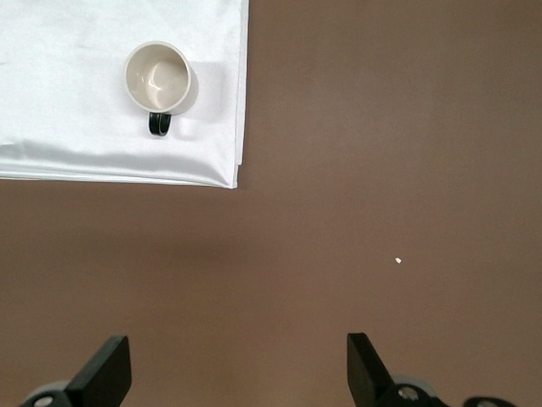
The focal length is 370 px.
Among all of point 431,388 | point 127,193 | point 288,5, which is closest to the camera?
point 288,5

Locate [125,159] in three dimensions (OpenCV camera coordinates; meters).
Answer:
(-0.235, -0.071, 0.589)

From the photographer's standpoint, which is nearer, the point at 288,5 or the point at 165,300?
the point at 288,5

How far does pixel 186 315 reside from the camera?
0.636 m

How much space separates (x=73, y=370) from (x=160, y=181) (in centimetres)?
38.2

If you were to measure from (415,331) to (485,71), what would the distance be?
443 mm

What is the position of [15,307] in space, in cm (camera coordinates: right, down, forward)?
(-44.8, 18.2, 63.2)

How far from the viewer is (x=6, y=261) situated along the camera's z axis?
0.620m

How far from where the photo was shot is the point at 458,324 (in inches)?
25.29

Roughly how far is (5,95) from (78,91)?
0.389 ft

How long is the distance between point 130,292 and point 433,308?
1.720 ft

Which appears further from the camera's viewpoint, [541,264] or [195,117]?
[541,264]

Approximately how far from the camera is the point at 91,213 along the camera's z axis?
0.611 m

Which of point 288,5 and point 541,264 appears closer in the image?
point 288,5

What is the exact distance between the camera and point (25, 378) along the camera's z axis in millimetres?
651

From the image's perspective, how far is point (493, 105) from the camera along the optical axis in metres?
0.592

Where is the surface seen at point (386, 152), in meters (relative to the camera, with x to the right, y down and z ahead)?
(0.187, -0.083, 0.602)

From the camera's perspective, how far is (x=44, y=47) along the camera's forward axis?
0.572 metres

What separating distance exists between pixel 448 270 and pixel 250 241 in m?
0.340

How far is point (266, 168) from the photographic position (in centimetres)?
60.4

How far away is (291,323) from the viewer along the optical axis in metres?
0.639

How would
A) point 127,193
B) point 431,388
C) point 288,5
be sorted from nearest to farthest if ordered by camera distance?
point 288,5, point 127,193, point 431,388

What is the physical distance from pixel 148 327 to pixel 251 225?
0.848 feet
